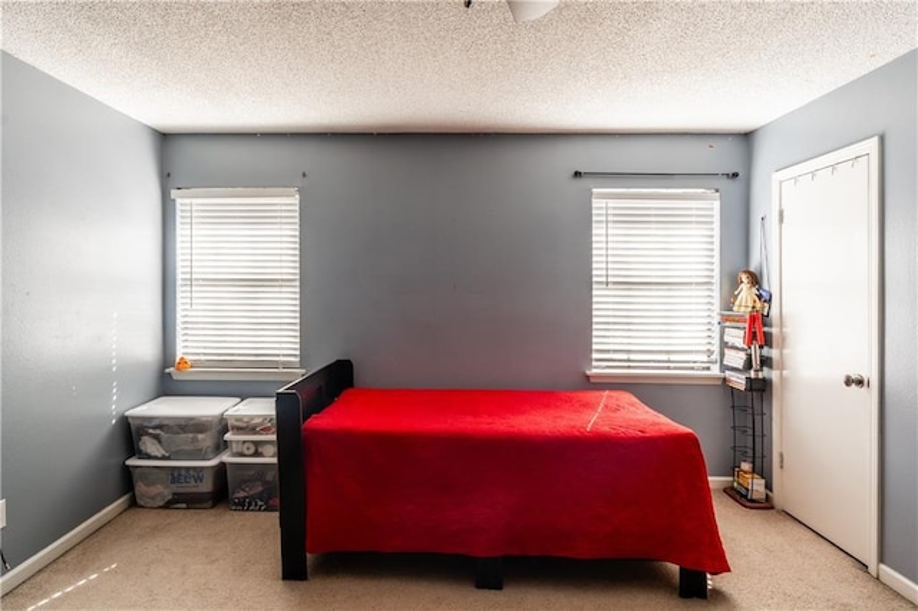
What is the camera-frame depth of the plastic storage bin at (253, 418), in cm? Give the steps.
Opposite edges: (224, 416), (275, 416)
True size across the line of sight ≈ 34.2 cm
Size in pixels = 275 − 224 = 51 px
Focal length ≈ 470 px
Distance from the camera = focal length × true size ÷ size in pixels = 470 × 34.2 ÷ 51 = 315.2 cm
